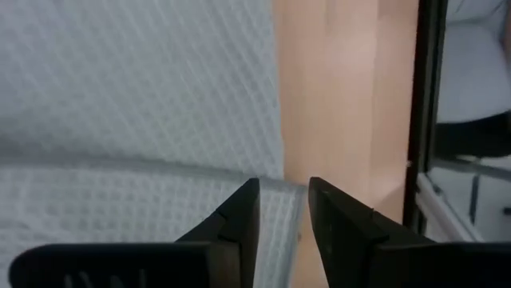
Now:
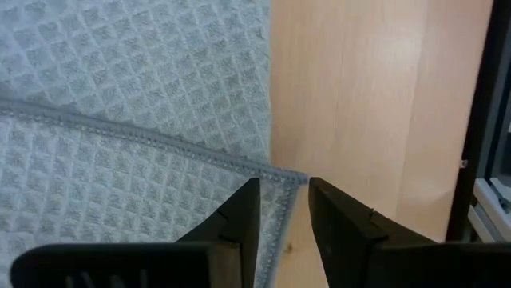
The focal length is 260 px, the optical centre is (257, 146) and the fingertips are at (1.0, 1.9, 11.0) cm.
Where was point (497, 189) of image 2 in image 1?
[431, 179]
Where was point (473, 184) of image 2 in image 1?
[416, 178]
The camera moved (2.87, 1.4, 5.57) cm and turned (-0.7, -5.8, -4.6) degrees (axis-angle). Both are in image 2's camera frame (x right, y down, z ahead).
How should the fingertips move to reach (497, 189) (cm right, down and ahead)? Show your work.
In image 1: (431, 179)
Lens distortion: small
Without the rotation = (431, 179) rotated by (0.7, 5.8, 4.6) degrees = (468, 194)
Parallax in x = 468 - 497 = -29 px
Pixels from centre = 468 - 257 = 211 px
Depth = (focal length * move right - pixels from centre * move ahead) / parallax = (260 * 2.87 - 211 * 5.57) / (-29) = (746.2 - 1175.27) / (-29) = -429.07 / (-29) = 14.8 cm
Right of the camera: about 13.8 cm
Down from the camera: about 2.5 cm
Offset = (right, down, depth) - fingertips = (13.8, 2.5, 14.8) - (1.0, 1.9, 11.0) = (12.8, 0.6, 3.8) cm
Between the fingers? no
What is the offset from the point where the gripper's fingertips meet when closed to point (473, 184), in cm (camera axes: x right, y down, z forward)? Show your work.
In image 1: (416, 178)
Lens distortion: small
Without the rotation = (416, 178) rotated by (0.7, 5.8, 4.6) degrees = (451, 192)
Parallax in x = 451 - 473 = -22 px
Pixels from centre = 451 - 257 = 194 px
Depth = (focal length * move right - pixels from centre * move ahead) / parallax = (260 * 2.87 - 194 * 5.57) / (-22) = (746.2 - 1080.58) / (-22) = -334.38 / (-22) = 15.2 cm
Right of the camera: about 12.8 cm
Down from the camera: about 2.2 cm
Offset = (right, down, depth) - fingertips = (12.8, 2.2, 15.2) - (1.0, 1.9, 11.0) = (11.8, 0.3, 4.2) cm
Between the fingers? no
